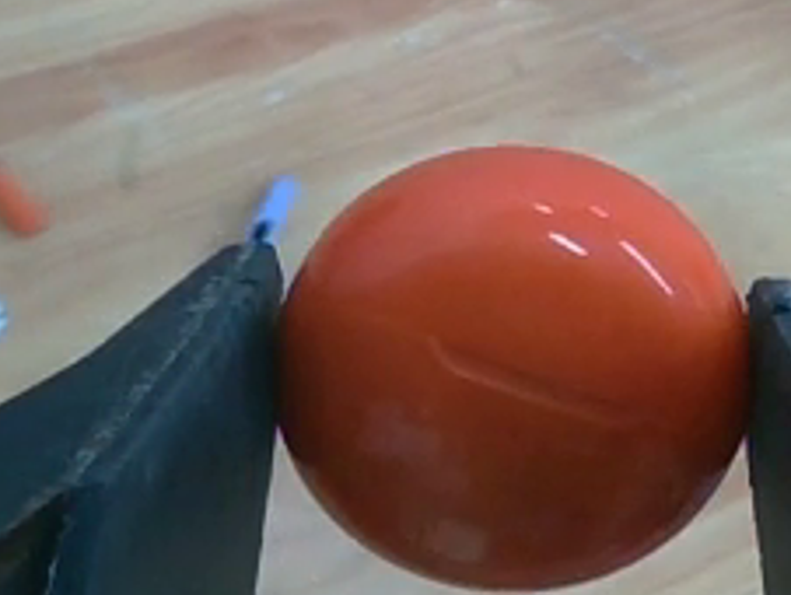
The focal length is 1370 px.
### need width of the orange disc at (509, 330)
Somewhere near 4 cm.

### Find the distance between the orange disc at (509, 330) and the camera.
I'd estimate 13 cm.

